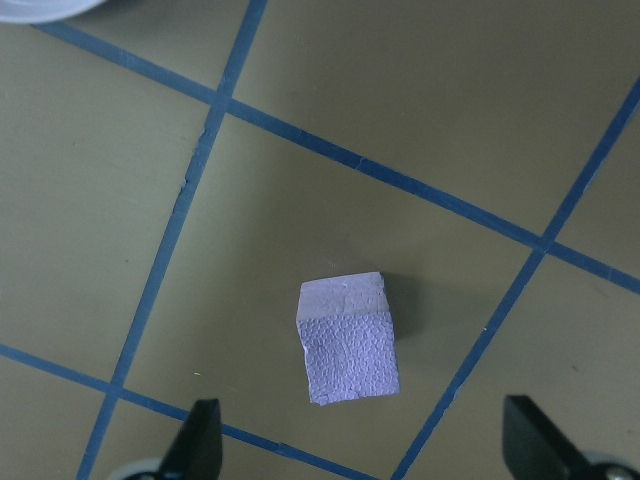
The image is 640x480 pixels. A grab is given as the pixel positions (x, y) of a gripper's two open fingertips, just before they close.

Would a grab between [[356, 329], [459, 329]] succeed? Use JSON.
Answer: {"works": false, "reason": "finger_hits_object"}

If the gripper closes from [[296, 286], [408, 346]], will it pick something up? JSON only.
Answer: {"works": true}

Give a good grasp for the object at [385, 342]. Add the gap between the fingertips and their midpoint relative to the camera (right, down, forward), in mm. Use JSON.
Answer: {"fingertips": [[290, 340], [407, 327]], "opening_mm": 76, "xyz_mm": [15, 63, 301]}

